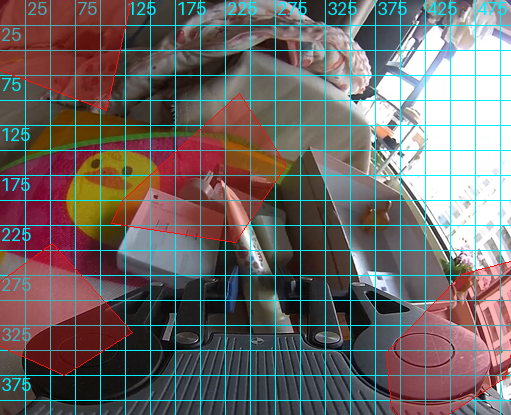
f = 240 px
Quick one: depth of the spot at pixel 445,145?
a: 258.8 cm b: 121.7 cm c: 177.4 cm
c
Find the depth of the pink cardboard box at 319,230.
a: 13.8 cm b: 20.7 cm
b
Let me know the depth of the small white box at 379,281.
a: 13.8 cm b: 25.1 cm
b
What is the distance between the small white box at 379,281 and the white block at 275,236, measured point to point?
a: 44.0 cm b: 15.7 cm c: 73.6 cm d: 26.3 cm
b
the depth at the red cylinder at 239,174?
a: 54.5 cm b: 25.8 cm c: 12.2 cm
b
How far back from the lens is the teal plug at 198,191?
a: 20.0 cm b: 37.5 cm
a
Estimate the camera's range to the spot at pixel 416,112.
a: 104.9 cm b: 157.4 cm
b
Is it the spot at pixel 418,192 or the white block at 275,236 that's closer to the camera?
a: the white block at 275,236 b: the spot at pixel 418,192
a
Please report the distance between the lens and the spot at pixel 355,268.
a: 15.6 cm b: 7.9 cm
a
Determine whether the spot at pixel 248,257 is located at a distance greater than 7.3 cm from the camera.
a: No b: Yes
b
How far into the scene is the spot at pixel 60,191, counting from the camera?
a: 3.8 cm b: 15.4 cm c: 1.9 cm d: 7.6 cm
b
